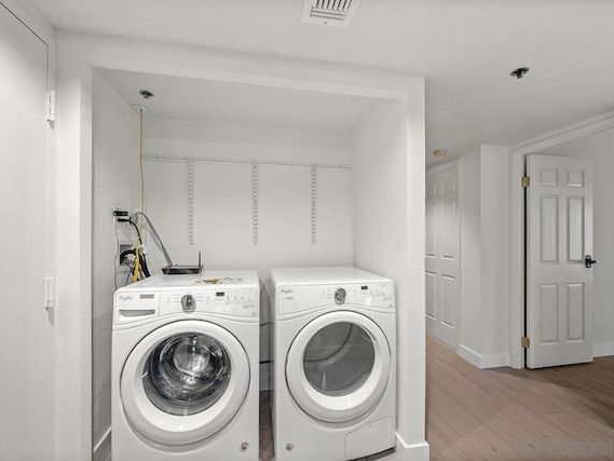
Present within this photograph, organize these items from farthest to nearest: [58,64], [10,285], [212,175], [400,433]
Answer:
[212,175] > [400,433] > [58,64] > [10,285]

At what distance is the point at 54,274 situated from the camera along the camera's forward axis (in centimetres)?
137

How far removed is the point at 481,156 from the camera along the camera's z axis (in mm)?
2850

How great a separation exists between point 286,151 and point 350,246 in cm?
97

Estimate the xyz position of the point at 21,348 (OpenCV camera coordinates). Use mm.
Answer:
(-1129, 465, 1199)

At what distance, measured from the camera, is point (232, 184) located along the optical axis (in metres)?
2.43

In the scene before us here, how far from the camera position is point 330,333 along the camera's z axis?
5.71ft

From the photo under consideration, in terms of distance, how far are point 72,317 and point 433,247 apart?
3.46 meters

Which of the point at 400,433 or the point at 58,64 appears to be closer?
the point at 58,64

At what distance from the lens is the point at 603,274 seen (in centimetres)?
308

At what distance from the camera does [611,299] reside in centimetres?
310

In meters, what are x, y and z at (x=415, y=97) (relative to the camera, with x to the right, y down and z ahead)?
(0.61, -0.75, 1.68)

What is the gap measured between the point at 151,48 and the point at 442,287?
339 cm

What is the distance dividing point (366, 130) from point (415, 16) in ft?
3.53

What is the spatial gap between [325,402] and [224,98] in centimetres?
192

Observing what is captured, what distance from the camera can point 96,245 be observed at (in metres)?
1.58

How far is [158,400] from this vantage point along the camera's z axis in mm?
1502

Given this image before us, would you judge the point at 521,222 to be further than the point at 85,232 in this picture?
Yes

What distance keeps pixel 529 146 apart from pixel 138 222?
335 centimetres

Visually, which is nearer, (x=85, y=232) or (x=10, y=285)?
(x=10, y=285)

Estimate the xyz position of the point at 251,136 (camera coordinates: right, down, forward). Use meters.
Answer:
(-0.45, -0.77, 2.46)

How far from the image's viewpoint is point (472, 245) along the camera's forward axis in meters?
2.95

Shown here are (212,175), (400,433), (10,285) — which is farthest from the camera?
(212,175)
